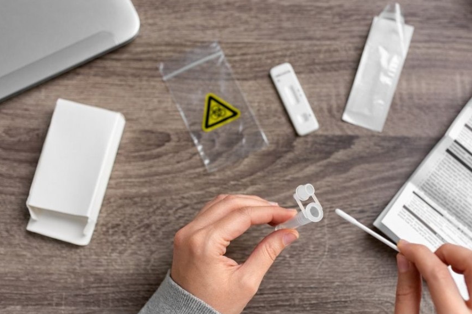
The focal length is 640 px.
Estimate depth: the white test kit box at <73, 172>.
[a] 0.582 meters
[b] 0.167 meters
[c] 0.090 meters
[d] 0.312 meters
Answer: a
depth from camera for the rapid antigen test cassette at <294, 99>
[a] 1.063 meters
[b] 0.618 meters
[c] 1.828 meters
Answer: b
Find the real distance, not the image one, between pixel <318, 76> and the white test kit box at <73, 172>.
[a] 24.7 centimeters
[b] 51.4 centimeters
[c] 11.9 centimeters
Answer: a
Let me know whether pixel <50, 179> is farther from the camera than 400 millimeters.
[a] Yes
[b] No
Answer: a
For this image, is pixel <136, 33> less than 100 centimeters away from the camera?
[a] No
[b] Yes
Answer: b
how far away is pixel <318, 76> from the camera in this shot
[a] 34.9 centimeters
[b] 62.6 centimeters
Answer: b
